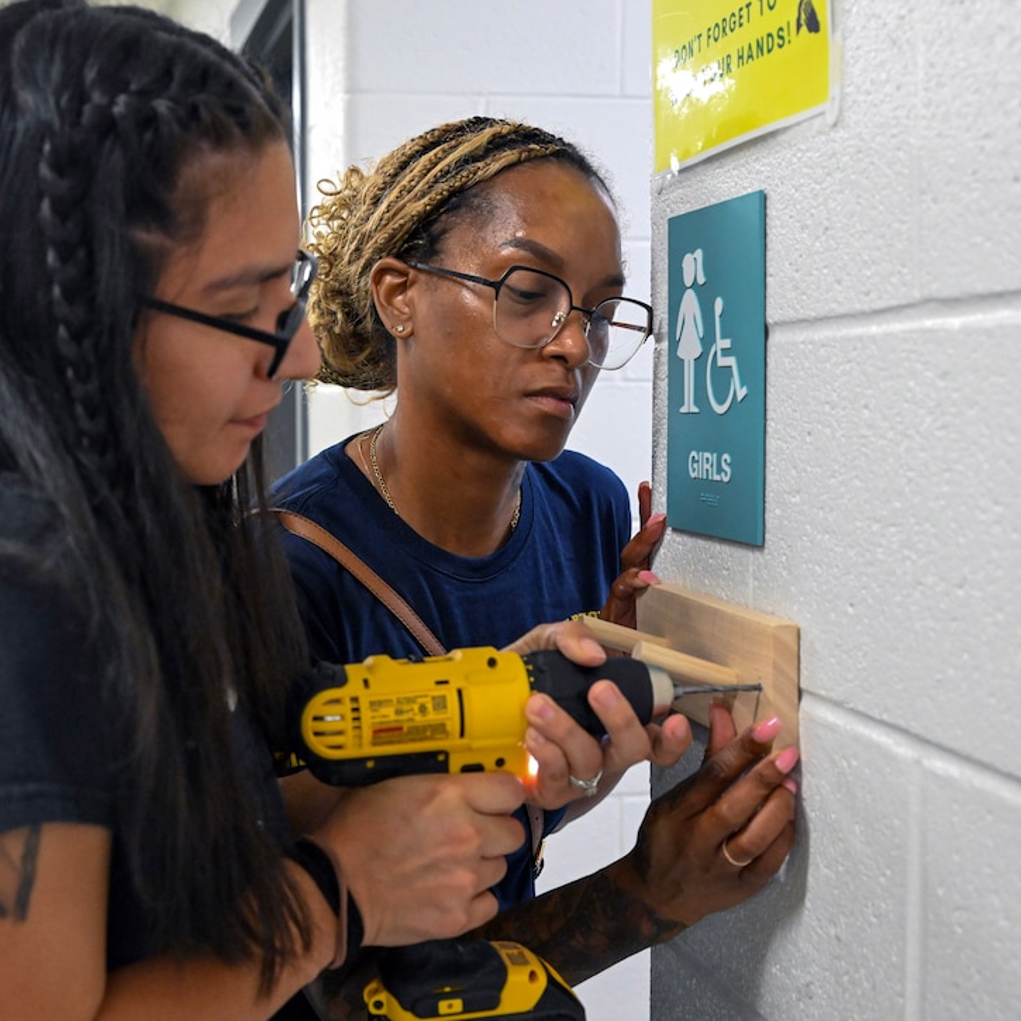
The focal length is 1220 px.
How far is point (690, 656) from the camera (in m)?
1.066
